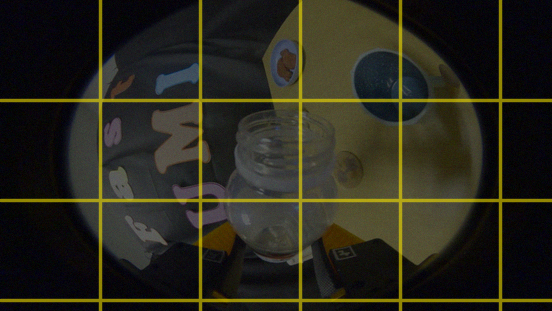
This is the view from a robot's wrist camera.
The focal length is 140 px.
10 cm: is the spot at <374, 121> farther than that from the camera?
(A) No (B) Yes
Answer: (B)
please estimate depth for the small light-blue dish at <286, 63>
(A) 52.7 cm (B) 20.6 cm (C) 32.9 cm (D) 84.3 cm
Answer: (C)
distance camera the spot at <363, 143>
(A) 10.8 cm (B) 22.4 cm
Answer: (B)
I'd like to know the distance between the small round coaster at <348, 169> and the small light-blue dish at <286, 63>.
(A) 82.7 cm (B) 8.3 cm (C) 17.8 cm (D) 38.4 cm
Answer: (D)
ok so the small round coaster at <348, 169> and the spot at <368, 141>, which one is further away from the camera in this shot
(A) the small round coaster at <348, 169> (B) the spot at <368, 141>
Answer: (A)
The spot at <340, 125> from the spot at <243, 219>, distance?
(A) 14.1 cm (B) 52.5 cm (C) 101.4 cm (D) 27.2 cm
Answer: (D)
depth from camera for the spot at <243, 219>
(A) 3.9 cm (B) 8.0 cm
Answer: (B)
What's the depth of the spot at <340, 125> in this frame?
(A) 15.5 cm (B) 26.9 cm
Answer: (B)
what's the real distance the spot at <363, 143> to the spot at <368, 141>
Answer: 1.3 cm.
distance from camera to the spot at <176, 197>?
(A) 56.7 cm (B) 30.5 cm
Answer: (A)
